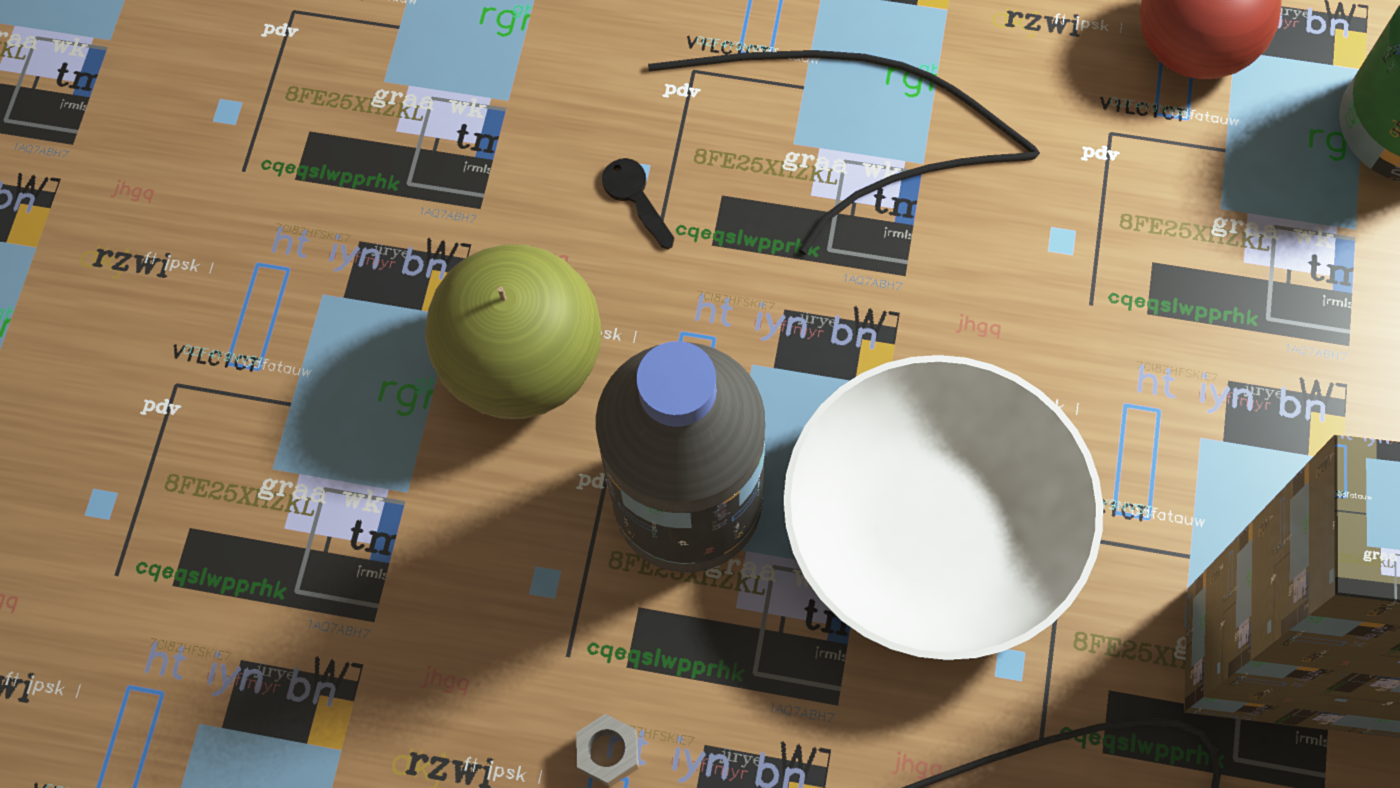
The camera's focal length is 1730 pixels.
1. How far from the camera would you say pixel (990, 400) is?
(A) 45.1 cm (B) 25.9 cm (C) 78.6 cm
(C) 78.6 cm
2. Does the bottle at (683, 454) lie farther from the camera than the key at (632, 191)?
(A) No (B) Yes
(A) No
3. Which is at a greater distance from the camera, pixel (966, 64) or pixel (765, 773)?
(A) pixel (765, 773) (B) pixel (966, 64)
(B) pixel (966, 64)
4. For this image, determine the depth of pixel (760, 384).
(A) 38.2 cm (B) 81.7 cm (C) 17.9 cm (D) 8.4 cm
(B) 81.7 cm
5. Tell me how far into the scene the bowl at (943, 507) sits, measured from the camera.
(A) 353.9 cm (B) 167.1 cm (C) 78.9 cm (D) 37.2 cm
(C) 78.9 cm
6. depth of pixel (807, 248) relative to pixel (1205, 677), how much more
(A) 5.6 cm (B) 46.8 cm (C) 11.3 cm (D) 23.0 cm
(C) 11.3 cm
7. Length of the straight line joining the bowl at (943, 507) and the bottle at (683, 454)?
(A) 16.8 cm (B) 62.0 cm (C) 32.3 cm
(A) 16.8 cm
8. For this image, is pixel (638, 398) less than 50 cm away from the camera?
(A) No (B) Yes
(A) No
